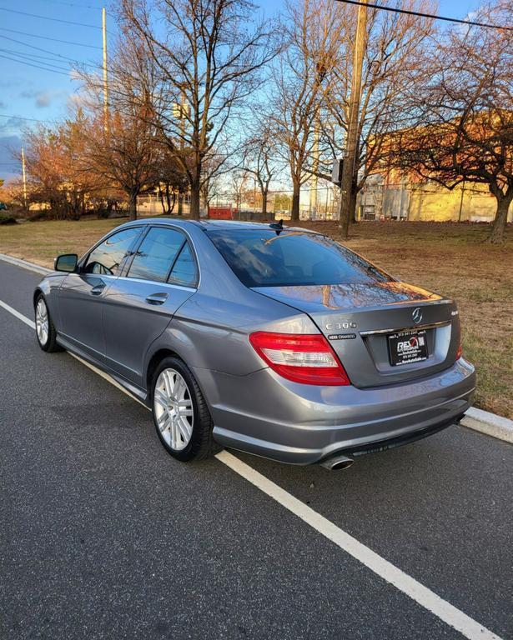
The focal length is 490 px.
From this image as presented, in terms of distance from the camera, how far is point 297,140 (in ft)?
85.8

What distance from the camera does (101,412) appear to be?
4.21 m

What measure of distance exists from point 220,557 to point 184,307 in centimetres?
151

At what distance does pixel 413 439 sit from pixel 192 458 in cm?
141

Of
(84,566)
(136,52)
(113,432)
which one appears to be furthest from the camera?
(136,52)

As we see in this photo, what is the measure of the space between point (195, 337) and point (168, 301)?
476 mm

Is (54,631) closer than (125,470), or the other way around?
(54,631)

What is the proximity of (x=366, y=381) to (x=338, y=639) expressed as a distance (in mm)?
1208

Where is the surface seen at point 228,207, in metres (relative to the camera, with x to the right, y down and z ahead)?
(-2.57, -10.55, 45.72)

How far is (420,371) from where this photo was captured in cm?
291

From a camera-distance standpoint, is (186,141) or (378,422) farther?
(186,141)

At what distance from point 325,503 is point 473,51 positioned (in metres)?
14.8

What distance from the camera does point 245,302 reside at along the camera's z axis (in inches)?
112

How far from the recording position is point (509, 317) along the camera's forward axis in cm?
736

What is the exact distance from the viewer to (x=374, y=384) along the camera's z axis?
8.82ft

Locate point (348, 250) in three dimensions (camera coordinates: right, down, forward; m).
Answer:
(0.78, -0.59, 4.17)

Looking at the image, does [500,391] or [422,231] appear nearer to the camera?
[500,391]

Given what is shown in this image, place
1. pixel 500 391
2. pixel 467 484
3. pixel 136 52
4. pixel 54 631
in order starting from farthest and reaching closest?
pixel 136 52 > pixel 500 391 > pixel 467 484 > pixel 54 631

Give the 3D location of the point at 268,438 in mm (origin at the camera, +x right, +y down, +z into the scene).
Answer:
(64, 649, 2676)

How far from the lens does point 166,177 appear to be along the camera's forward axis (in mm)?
30203

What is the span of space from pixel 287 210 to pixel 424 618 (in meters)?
50.6

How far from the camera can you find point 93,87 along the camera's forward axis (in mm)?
20328

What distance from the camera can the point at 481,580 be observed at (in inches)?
91.4
